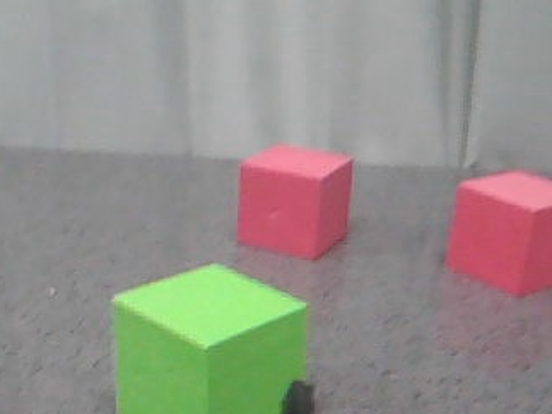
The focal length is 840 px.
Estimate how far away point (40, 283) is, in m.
0.507
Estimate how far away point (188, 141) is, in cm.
78.6
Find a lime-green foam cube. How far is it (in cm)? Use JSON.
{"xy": [212, 343], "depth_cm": 32.1}
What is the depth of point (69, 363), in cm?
42.2
